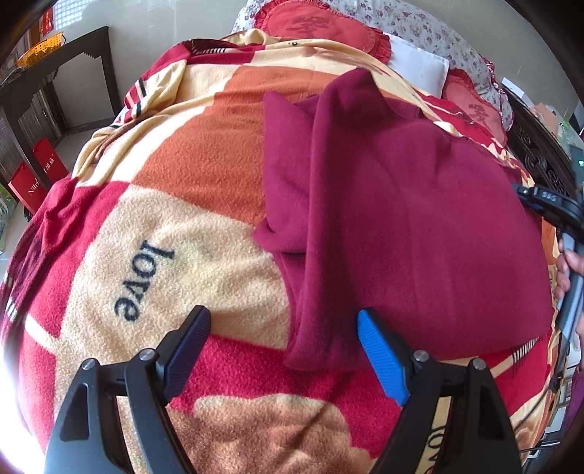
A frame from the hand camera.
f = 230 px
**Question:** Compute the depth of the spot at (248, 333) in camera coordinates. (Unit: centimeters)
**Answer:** 12.1 cm

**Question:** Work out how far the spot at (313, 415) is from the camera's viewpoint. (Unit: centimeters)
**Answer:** 10.2 cm

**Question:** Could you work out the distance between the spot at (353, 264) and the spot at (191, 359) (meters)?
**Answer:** 0.096 m

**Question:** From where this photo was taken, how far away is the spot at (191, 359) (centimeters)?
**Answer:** 8.4 cm

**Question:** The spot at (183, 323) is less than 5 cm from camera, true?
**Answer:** Nope

